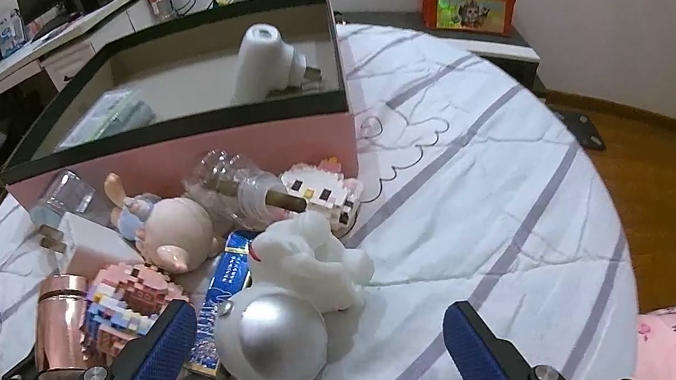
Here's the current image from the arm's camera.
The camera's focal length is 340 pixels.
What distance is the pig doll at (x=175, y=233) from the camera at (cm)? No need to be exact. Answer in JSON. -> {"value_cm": 16}
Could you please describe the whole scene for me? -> A round table with a white, grey-striped cover holds an open pink box with a dark rim, containing a white device and a pale packet. In front of the box is a cluster of small items, including pixel-style block figures, a white figurine with a silver dome, clear containers and a rose-gold cylinder. Two dark gripper fingers reach in from the bottom edge, and a wooden floor is visible at the right.
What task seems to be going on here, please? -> Possibly sorting small items with a gripper
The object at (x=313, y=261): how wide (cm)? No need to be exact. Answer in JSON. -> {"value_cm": 3}
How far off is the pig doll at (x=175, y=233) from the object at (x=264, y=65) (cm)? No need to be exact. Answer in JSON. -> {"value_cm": 14}
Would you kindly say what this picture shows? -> The picture shows a gripper's view of assorted small toys and containers beside an open pink box on a round, cloth-covered table.
